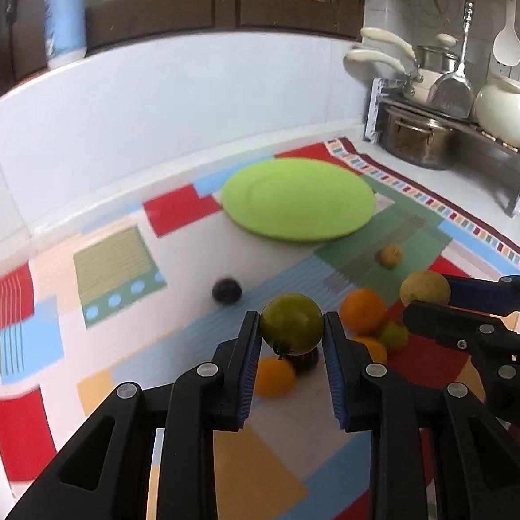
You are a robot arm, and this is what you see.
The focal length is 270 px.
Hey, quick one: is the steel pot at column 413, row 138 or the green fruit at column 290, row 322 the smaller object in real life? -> The green fruit
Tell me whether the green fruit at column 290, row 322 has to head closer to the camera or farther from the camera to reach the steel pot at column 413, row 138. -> Farther
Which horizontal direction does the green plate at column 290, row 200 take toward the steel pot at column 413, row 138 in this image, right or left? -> Right
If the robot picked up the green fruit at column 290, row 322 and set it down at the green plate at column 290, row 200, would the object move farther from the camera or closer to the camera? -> Farther
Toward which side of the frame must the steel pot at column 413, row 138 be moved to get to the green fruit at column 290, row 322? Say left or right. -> Left
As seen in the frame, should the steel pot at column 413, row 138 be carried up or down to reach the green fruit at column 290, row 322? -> Down
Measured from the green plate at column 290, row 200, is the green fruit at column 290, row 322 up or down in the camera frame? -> Down
